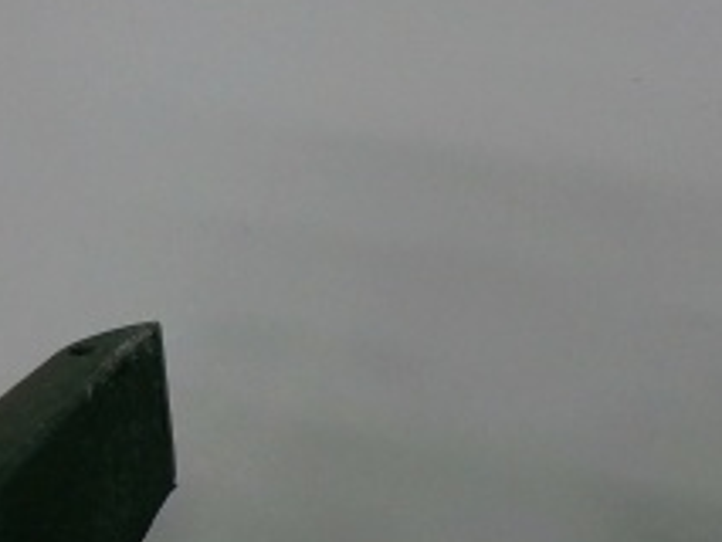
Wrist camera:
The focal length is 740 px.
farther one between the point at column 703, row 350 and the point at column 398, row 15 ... the point at column 398, row 15
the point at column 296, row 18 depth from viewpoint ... 184 mm
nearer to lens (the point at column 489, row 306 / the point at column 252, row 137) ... the point at column 489, row 306
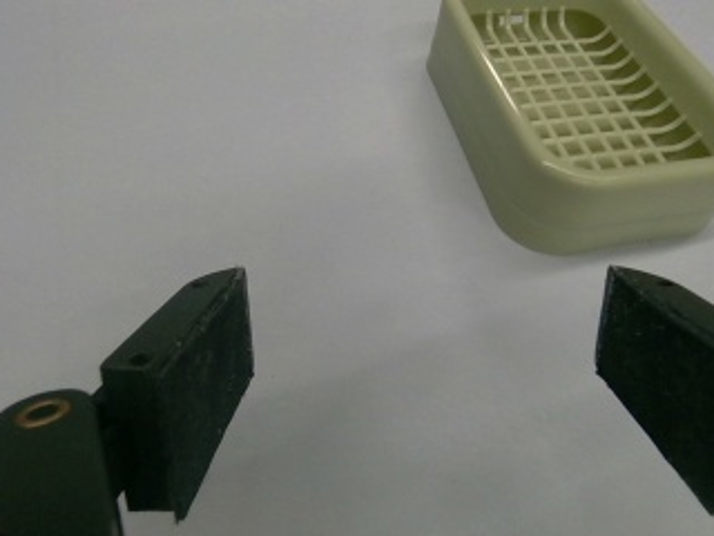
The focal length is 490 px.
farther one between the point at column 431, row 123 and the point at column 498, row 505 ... the point at column 431, row 123
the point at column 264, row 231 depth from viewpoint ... 164 mm
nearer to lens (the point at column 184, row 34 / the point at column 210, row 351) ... the point at column 210, row 351
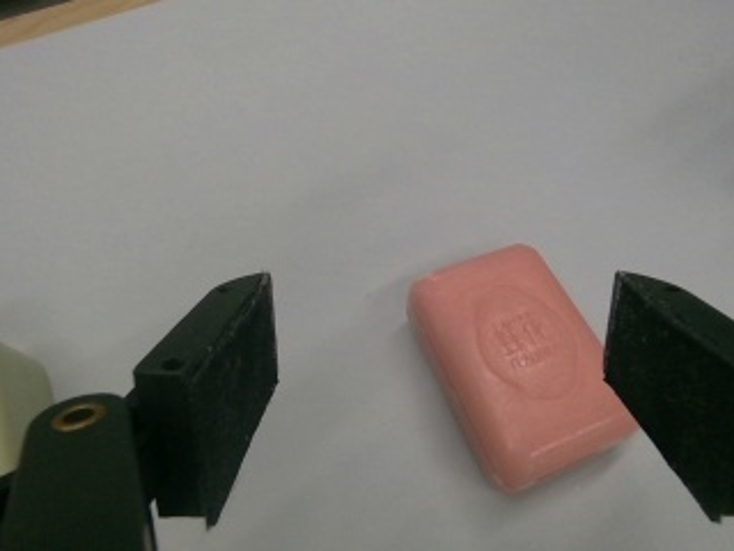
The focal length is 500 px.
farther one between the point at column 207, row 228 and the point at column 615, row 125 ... the point at column 615, row 125
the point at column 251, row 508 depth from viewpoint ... 161 mm
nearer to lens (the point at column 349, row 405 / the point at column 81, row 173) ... the point at column 349, row 405
